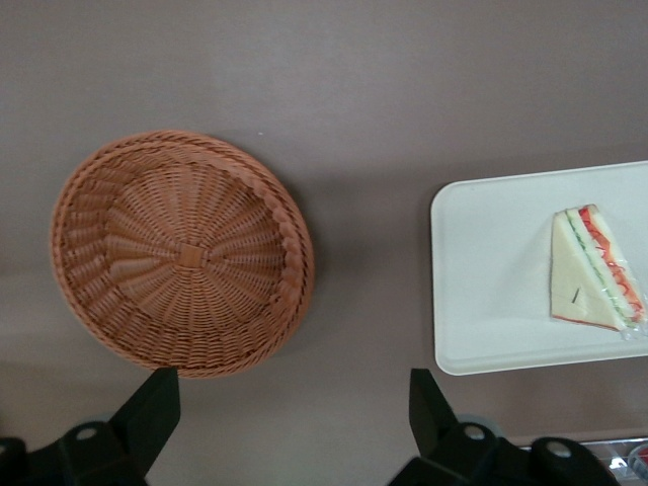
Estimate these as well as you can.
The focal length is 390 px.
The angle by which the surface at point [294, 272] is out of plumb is 31 degrees.
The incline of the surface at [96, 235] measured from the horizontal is 55 degrees.
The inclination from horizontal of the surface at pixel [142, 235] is 2 degrees.
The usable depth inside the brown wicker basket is 4.6 centimetres.
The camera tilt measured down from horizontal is 73 degrees.
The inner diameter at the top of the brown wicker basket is 27.4 centimetres.
